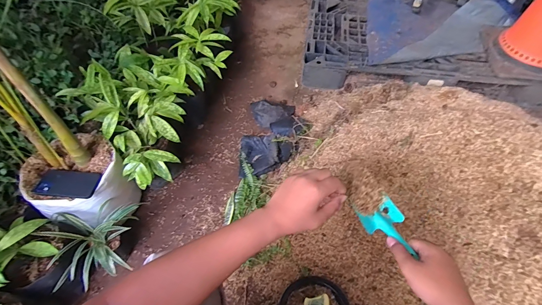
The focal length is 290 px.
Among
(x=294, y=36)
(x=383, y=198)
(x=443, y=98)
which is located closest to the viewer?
(x=383, y=198)

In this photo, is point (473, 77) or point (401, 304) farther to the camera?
point (473, 77)

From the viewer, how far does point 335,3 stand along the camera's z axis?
4.835 feet

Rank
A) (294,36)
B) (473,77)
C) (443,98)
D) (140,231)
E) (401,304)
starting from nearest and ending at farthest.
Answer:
(401,304), (140,231), (443,98), (473,77), (294,36)

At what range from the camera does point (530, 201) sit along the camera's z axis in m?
0.700

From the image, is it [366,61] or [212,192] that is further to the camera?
[366,61]

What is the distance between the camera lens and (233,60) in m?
1.352

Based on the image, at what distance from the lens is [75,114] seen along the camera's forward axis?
3.152 feet

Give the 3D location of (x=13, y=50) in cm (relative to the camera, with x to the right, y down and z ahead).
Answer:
(-83.7, -33.3, 93.1)

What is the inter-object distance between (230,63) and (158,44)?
32.0 cm

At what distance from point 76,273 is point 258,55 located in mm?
1117

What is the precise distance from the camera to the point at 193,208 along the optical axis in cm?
94.0

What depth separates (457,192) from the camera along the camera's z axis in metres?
0.768

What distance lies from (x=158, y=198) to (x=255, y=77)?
0.677 m

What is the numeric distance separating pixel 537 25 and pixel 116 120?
1489mm

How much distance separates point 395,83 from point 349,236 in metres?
0.621

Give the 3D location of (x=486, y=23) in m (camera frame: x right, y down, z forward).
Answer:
(0.975, -0.583, 1.292)

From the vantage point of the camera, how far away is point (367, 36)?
1.303 m

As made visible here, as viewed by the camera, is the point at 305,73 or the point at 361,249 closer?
the point at 361,249

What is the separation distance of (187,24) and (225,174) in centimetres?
57.0

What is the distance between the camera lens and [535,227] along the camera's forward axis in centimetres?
68.5

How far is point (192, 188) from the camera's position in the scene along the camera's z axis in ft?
3.209

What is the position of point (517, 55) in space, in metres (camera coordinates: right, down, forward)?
(0.973, -0.383, 1.130)
